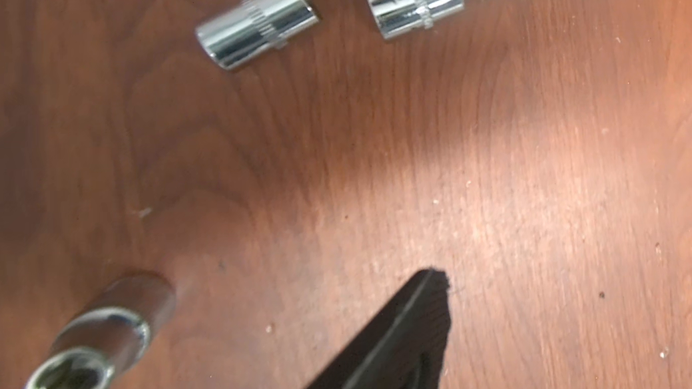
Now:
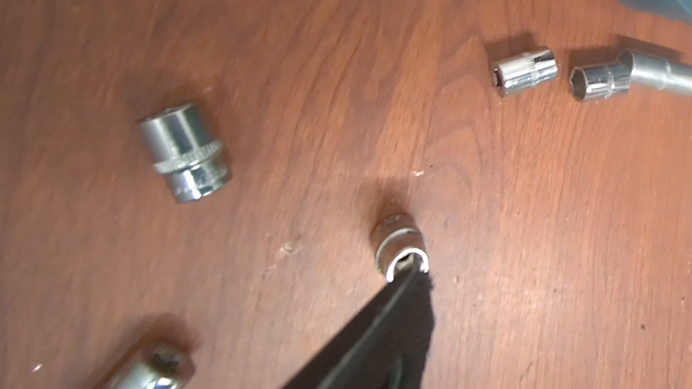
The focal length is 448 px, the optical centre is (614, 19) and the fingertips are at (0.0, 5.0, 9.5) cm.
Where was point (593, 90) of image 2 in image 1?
[396, 19]
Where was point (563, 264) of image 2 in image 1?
[448, 258]
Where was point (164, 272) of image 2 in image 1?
out of view
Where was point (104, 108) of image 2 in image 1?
out of view
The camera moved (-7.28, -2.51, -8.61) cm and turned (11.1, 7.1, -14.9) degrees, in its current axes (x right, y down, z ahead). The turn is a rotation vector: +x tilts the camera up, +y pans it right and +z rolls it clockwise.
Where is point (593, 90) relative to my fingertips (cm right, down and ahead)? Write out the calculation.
Match in image 1: (396, 19)
Lens distortion: small
With the camera's turn undone = (396, 19) rotated by (-11.1, -7.1, 14.9) degrees = (318, 40)
Parallax in x = 318 - 593 = -275 px
Pixels from centre = 318 - 614 = -296 px
Depth = (focal length * move right - pixels from centre * move ahead) / parallax = (448 * (-7.28) - (-296) * (-8.61)) / (-275) = (-3261.44 - 2548.56) / (-275) = -5810 / (-275) = 21.1 cm
Right of the camera: about -1.0 cm
Down from the camera: about 3.1 cm
From the fingertips = (right, down, depth) - fingertips = (-1.0, 3.1, 21.1) - (0.0, 5.0, 9.5) = (-1.0, -1.9, 11.6) cm
If I closed now, would that point be between the fingertips? no
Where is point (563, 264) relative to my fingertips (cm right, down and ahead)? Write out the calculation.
Match in image 1: (448, 258)
Lens distortion: small
With the camera's turn undone = (448, 258) rotated by (-11.1, -7.1, 14.9) degrees = (273, 333)
Parallax in x = 273 - 563 = -290 px
Pixels from centre = 273 - 614 = -341 px
Depth = (focal length * move right - pixels from centre * move ahead) / parallax = (448 * (-7.28) - (-341) * (-8.61)) / (-290) = (-3261.44 - 2936.01) / (-290) = -6197.45 / (-290) = 21.4 cm
Right of the camera: about -2.4 cm
Down from the camera: about 10.9 cm
From the fingertips = (right, down, depth) - fingertips = (-2.4, 10.9, 21.4) - (0.0, 5.0, 9.5) = (-2.4, 5.9, 11.9) cm
If I closed now, would that point be between the fingertips? no
